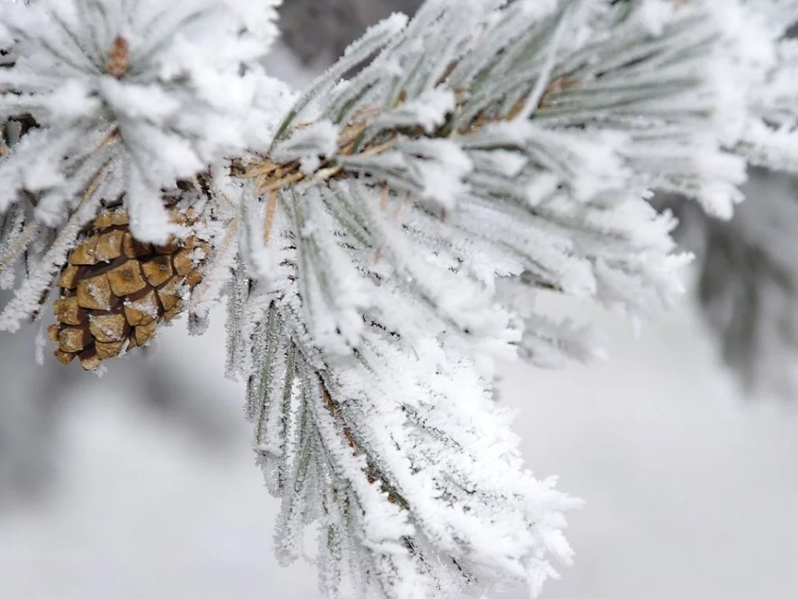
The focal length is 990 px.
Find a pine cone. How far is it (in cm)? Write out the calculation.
Location: (122, 289)
Opposite edges: (56, 349), (193, 221)
Apparent span = √((193 - 56)² + (349 - 221)²) = 187 px
Physical span ≈ 4.8 cm
Depth = focal length × physical span / apparent span = 990 × 4.8 / 187 = 25.4 cm
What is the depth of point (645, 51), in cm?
20.4
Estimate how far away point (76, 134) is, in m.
0.225
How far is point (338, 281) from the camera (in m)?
0.221
